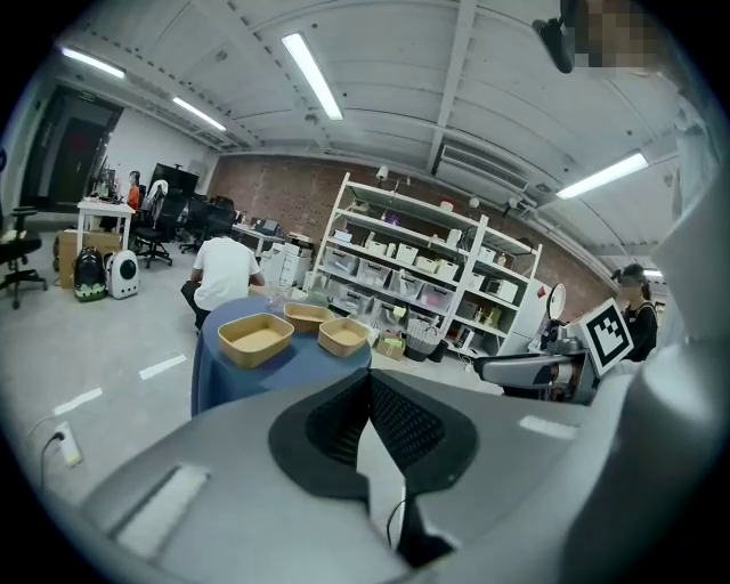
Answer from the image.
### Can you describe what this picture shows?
A fisheye view from a robot gripper in a workshop-like office, with three tan containers on a round blue-covered table, a person crouching behind it and storage shelves against a brick wall.

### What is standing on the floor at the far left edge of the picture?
A black office chair

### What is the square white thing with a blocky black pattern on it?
A printed visual marker

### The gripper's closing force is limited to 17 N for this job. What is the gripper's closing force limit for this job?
17 N

### Tell me the distance between the camera and pixel 507,276. In feet, please.
About 7.0 feet

### distance from camera to the point near 222,269 (feet)?
About 3.1 feet

